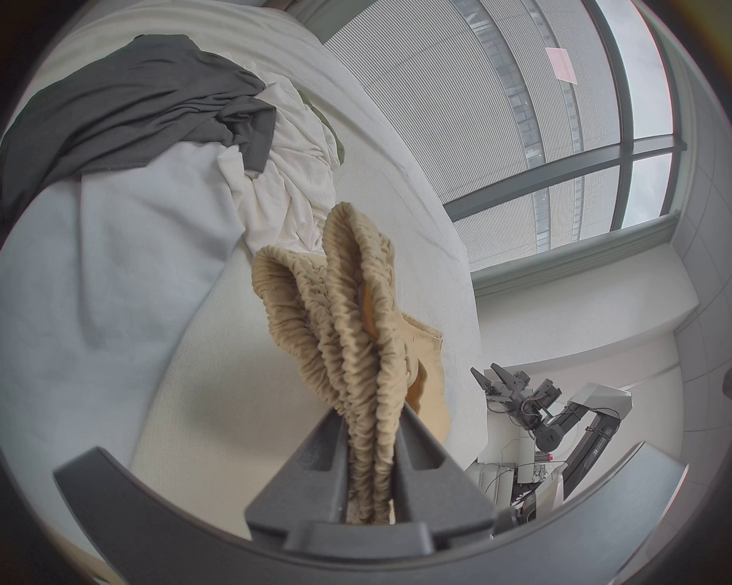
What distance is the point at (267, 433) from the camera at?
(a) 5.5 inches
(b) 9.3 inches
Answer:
(a) 5.5 inches
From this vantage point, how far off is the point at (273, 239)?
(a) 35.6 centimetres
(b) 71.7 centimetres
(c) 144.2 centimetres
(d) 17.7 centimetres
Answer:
(d) 17.7 centimetres
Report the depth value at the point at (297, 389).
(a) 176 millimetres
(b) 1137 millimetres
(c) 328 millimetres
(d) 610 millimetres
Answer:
(a) 176 millimetres
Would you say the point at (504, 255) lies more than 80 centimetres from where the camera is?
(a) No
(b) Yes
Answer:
(b) Yes
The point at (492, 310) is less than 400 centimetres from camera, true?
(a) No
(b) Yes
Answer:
(b) Yes
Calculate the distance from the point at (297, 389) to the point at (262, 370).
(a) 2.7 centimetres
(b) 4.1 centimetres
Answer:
(b) 4.1 centimetres
